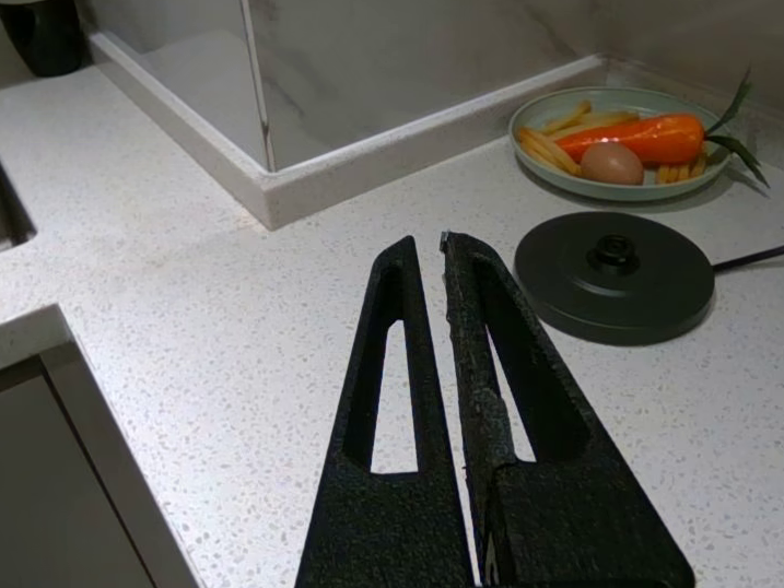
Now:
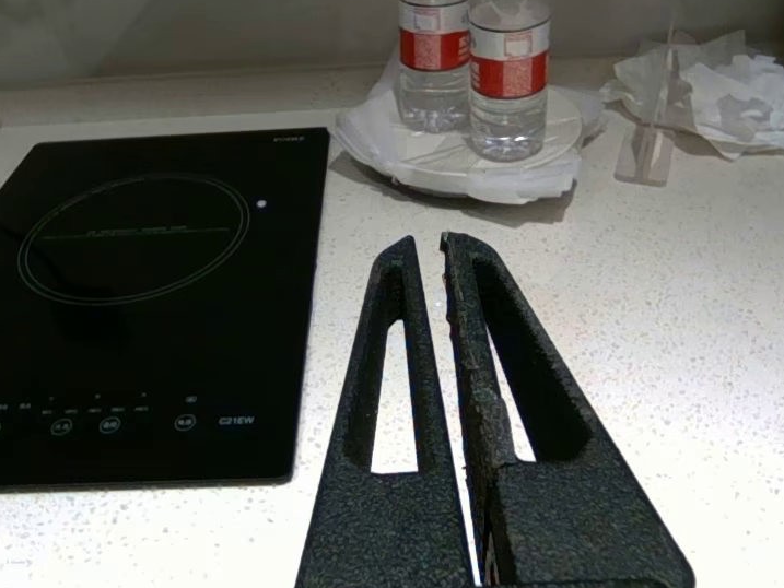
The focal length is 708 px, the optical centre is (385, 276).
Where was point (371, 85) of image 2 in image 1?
hidden
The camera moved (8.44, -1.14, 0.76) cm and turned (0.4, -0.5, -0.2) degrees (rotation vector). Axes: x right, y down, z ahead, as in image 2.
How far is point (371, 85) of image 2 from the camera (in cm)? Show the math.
Match in image 1: hidden, so can't triangulate
Estimated depth ~ 74.2 cm
